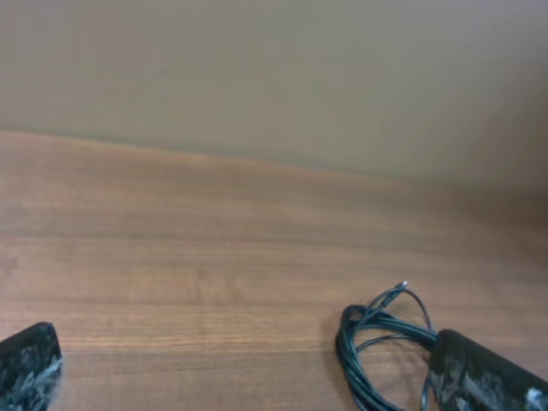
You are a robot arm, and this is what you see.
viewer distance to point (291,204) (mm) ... 552
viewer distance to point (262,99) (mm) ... 614
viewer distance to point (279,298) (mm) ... 380
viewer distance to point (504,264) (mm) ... 566
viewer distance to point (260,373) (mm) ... 300
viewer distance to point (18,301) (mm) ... 293
